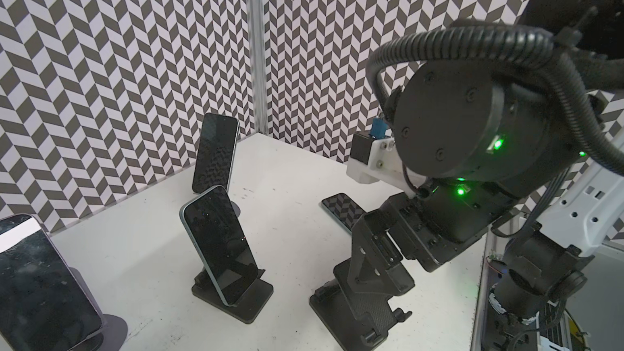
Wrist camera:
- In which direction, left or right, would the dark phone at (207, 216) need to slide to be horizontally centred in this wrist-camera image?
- right
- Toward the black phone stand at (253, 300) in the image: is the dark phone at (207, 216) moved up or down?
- down
